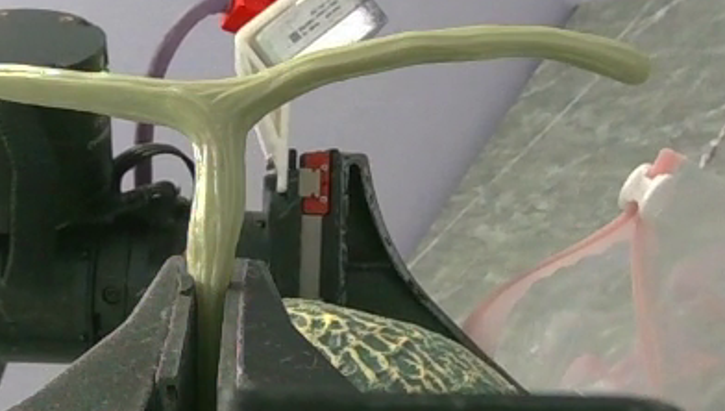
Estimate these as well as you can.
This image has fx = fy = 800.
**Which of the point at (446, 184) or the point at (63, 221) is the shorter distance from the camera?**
the point at (63, 221)

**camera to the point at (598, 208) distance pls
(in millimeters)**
675mm

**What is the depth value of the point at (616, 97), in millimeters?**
753mm

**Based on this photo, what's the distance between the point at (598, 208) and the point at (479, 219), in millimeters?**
137mm

